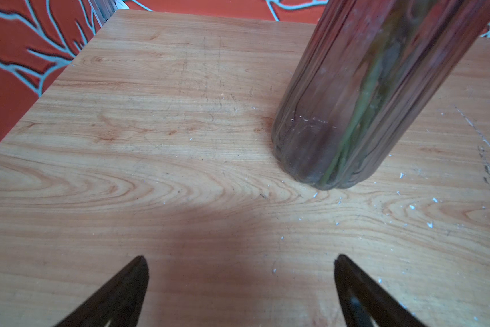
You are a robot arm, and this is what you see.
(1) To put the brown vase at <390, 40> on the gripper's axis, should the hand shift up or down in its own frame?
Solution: Up
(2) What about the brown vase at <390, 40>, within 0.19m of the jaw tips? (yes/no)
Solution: Yes
